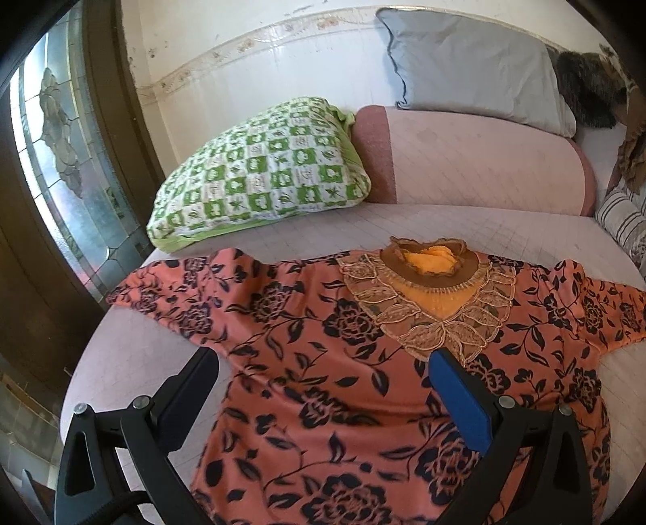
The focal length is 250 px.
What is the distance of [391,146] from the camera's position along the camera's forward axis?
49.3 centimetres

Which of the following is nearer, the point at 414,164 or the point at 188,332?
the point at 188,332

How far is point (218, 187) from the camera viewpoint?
43.0 cm

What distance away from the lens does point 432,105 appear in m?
0.49

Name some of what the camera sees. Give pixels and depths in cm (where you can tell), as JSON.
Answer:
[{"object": "pale quilted bed", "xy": [133, 355], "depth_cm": 29.4}, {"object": "grey pillow", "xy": [472, 65]}, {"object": "pink bolster", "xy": [477, 162], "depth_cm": 44.6}, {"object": "green checked pillow", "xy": [263, 174], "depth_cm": 43.5}, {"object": "glass door", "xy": [61, 162]}]

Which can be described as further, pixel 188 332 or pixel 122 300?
pixel 122 300

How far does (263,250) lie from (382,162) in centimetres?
33.1

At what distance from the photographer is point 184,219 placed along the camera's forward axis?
43.6 cm

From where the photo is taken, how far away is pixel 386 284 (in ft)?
1.07

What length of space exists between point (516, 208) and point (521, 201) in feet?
0.09

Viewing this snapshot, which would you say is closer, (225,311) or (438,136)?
(225,311)

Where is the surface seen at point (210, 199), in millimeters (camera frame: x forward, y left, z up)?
(430, 216, 150)

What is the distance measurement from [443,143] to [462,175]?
86 mm

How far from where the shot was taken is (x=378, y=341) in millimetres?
268

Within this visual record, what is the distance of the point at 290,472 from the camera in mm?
166

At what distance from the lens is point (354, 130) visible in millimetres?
549

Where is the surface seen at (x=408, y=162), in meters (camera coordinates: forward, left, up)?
(0.493, -0.196, 0.259)

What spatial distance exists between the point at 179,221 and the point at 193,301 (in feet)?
0.62
